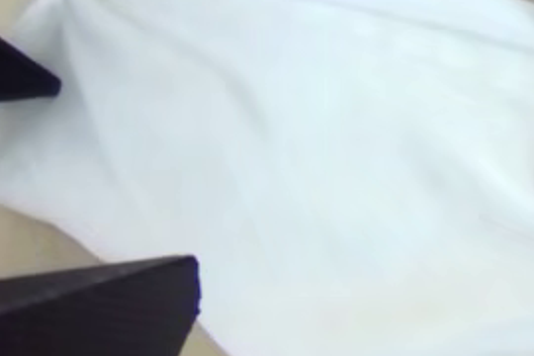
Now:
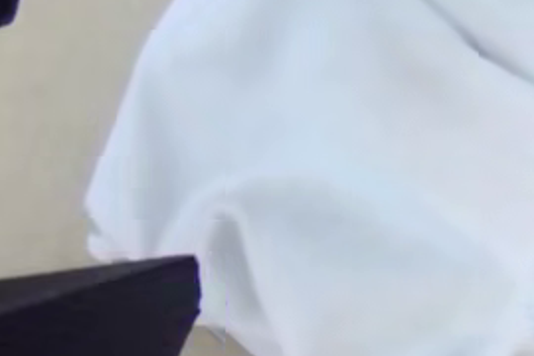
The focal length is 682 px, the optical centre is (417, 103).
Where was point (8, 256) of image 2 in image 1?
[9, 258]
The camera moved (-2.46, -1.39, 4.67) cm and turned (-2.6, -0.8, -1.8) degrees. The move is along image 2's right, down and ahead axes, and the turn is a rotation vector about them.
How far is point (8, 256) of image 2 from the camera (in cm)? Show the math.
Same point in image 1: (9, 258)
Lens distortion: too large to triangulate
Depth ≈ 33.7 cm
